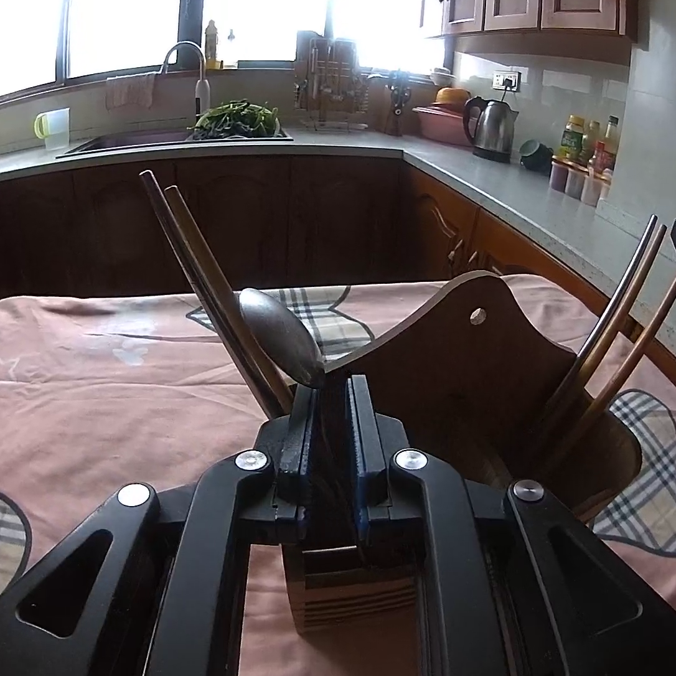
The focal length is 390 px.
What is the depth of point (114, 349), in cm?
33.7
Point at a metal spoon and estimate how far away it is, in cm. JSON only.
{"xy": [280, 336], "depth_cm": 11.2}
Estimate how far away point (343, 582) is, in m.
0.095
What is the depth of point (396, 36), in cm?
161.8
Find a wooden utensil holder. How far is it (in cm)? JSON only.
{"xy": [470, 355], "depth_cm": 13.6}
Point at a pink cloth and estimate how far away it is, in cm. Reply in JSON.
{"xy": [84, 392], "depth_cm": 28.3}
